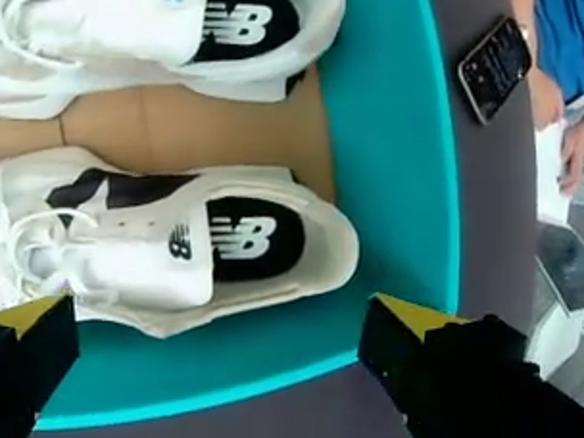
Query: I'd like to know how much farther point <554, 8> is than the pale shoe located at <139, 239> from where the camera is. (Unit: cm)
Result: ~38.1 centimeters.
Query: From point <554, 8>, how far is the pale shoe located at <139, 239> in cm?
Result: ~80.3 centimeters.
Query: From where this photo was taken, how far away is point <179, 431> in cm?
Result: ~33.1 centimeters.
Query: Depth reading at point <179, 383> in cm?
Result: ~19.8 centimeters.
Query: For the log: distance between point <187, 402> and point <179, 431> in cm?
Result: ~19.1 centimeters.
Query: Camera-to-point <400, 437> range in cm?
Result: ~44.3 centimeters.
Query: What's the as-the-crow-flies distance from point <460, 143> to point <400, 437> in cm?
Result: ~35.3 centimeters.
